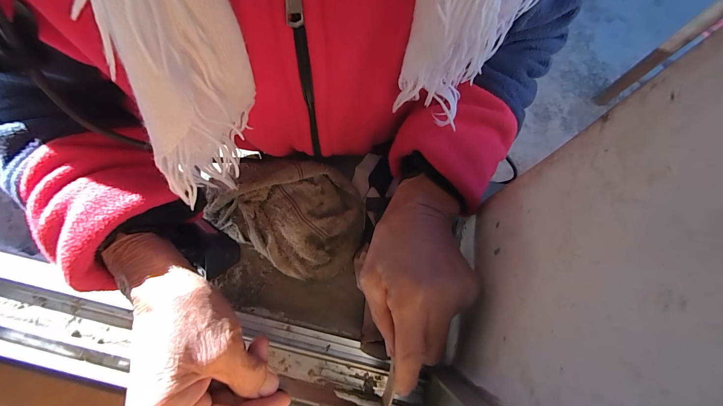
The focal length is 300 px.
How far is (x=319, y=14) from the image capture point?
0.520ft

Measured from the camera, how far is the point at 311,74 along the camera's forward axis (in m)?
0.19

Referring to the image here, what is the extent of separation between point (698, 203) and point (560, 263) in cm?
6.0

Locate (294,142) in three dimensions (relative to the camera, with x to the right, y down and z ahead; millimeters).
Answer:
(-60, -54, 272)

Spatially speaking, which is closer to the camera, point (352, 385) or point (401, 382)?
point (401, 382)

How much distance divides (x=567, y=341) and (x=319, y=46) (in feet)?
0.61

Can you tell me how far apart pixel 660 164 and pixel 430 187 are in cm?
14.5

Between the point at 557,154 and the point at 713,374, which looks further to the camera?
the point at 557,154

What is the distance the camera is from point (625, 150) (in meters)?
0.12

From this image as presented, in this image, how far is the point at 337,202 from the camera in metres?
0.30

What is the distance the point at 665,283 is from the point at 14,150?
13.42 inches

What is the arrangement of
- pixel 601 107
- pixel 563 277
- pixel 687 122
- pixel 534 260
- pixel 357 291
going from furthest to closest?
pixel 601 107, pixel 357 291, pixel 534 260, pixel 563 277, pixel 687 122

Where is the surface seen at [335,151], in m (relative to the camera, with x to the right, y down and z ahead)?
(-0.025, -0.049, 0.288)

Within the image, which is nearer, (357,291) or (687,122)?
(687,122)

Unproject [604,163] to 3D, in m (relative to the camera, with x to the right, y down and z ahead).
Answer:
(0.101, -0.016, 0.126)

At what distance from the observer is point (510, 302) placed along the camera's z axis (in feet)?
0.56

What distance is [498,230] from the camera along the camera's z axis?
0.703ft

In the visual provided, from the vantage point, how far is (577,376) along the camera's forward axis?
0.364ft

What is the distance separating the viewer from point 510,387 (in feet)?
0.49

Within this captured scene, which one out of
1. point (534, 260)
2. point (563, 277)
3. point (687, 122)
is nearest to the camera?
point (687, 122)

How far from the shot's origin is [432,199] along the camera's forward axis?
23.3 cm

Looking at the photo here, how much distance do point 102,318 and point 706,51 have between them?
1.334 ft

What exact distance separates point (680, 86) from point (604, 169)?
36 mm
